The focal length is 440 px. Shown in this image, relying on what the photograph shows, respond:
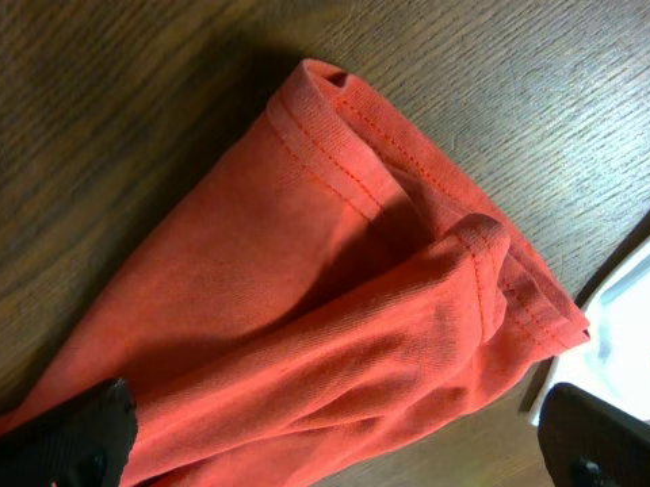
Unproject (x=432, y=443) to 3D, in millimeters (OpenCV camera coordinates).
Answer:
(56, 103, 225)

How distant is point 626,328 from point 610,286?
0.077ft

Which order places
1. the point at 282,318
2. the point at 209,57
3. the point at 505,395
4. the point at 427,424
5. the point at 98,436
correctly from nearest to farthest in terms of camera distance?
the point at 98,436
the point at 209,57
the point at 282,318
the point at 427,424
the point at 505,395

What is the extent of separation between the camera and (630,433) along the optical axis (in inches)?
2.65

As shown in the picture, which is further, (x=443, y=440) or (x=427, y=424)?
(x=443, y=440)

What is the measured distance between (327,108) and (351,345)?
80mm

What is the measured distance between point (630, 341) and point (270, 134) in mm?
180

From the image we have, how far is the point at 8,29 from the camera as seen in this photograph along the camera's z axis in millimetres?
127

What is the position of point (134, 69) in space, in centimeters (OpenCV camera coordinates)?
(-5.8, -5.3, 13.4)

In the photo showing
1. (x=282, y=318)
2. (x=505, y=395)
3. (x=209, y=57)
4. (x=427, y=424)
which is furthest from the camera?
(x=505, y=395)

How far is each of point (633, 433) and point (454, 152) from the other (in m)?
0.105

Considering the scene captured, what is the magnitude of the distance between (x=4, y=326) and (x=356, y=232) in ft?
0.477

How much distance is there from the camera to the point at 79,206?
0.154 meters

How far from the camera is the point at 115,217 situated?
15.6 centimetres

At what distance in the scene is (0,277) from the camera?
0.165 meters

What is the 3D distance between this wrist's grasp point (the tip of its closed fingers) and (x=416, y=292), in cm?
5.2

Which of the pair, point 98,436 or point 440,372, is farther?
point 440,372

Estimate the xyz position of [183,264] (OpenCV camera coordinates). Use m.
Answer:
(-0.047, 0.007, 0.149)

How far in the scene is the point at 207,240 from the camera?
144 millimetres

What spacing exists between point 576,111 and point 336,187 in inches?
3.53

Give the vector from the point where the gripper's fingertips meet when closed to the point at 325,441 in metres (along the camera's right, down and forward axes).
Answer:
(-0.002, 0.051, 0.094)

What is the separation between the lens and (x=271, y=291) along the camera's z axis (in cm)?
15.0

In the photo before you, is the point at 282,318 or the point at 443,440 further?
the point at 443,440

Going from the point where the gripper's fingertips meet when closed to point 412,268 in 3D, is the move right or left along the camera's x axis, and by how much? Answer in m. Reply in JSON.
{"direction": "right", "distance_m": 0.025}

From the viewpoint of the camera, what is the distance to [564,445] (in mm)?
85

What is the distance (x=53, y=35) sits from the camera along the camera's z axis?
12.9 centimetres

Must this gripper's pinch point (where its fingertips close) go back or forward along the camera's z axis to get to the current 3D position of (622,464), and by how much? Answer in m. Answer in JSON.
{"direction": "back", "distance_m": 0.027}
